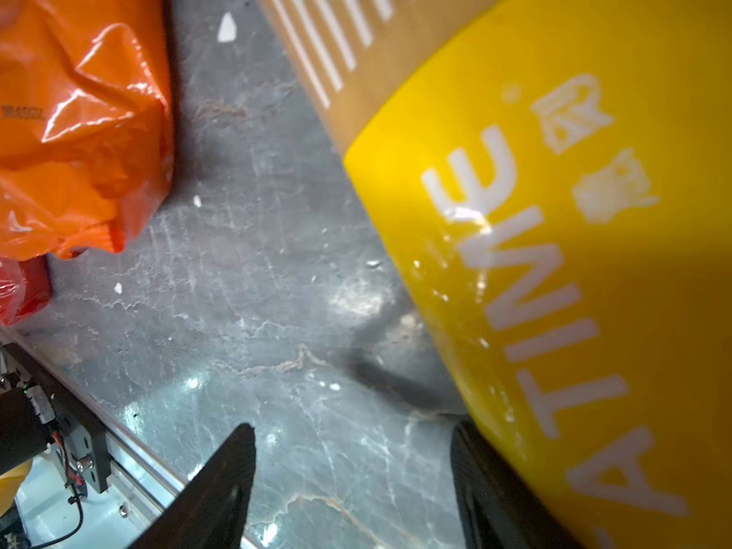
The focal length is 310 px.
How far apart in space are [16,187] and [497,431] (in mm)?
173

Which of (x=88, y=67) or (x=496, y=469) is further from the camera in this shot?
(x=88, y=67)

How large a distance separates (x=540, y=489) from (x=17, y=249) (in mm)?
260

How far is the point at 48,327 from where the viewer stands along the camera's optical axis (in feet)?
0.839

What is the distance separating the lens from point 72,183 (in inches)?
3.89

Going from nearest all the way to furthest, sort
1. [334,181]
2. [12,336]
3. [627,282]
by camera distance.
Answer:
[627,282] < [334,181] < [12,336]

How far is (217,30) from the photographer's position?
106mm

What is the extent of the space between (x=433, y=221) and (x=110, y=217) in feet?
0.343

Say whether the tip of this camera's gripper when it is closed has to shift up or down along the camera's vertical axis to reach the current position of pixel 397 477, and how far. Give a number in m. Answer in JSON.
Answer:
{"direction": "down", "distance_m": 0.022}

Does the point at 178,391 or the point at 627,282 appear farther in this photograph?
the point at 178,391

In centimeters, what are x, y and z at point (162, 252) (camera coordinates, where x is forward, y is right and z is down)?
(15.3, -10.5, -1.1)

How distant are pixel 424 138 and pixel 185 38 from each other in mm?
115

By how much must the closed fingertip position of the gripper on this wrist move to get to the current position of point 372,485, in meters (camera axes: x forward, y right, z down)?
(0.029, 0.009, 0.030)

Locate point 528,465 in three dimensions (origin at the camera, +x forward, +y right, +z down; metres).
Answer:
(0.066, 0.033, 0.036)

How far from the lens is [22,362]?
29.4 centimetres

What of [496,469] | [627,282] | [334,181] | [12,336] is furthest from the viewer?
[12,336]

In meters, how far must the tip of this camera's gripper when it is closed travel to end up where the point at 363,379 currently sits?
0.023

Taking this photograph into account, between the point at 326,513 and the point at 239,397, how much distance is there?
0.063 metres

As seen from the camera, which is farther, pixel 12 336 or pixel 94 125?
pixel 12 336

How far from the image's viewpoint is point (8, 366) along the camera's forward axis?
1.014 feet

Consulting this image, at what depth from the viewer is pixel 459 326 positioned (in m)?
0.068

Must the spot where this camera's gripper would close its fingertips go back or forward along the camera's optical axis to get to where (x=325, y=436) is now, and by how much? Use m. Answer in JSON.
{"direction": "forward", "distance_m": 0.034}

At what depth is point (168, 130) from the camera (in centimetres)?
12.0

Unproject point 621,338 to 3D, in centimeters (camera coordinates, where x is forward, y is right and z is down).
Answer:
(5.4, 4.2, 1.0)

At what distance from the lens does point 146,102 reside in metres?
0.112

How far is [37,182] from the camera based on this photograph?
10.2 centimetres
